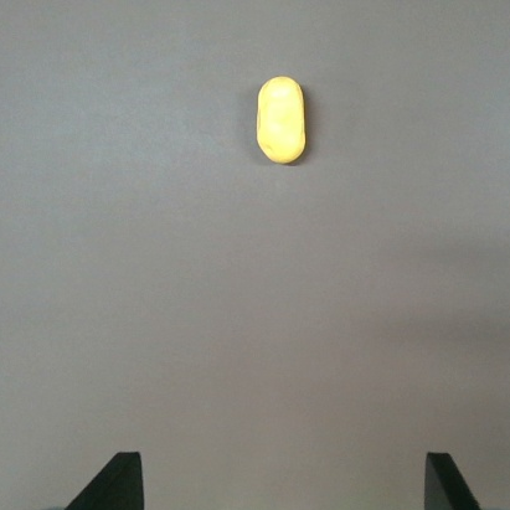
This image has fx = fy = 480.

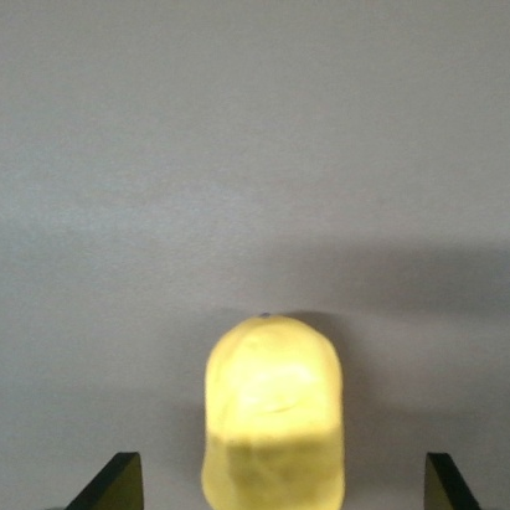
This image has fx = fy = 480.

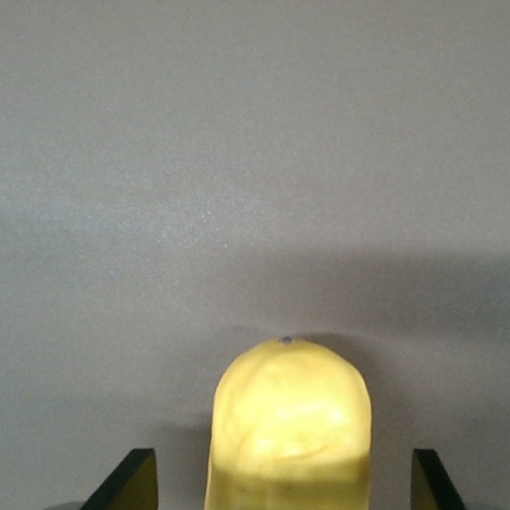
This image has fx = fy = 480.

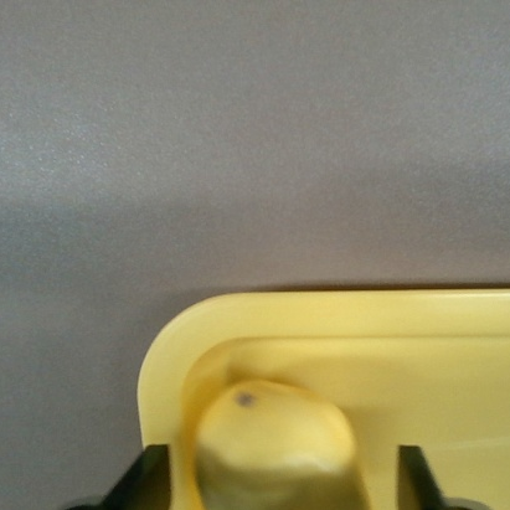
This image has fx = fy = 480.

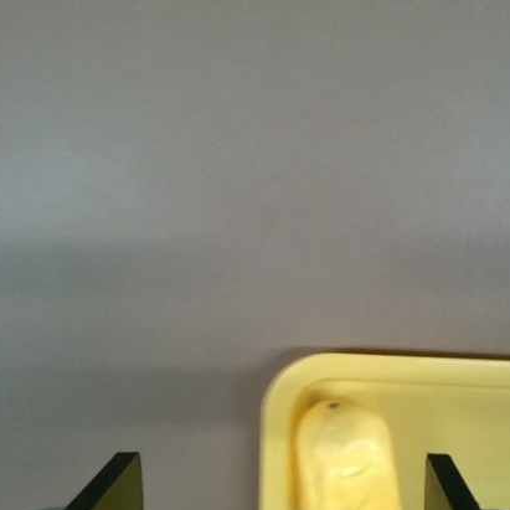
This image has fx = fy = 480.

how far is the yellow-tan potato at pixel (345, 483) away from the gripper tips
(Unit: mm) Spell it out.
Eighty-one millimetres

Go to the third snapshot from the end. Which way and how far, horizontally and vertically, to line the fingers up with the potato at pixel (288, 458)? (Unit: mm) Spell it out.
Three millimetres right, twenty-three millimetres up

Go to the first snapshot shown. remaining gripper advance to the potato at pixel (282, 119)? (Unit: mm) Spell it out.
Three hundred sixty-six millimetres

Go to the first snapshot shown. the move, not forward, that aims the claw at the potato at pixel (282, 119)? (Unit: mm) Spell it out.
Twenty-four millimetres left, two hundred twenty-five millimetres up

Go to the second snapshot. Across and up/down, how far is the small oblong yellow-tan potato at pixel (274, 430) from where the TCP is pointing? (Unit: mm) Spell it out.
One millimetre left, twenty-five millimetres up

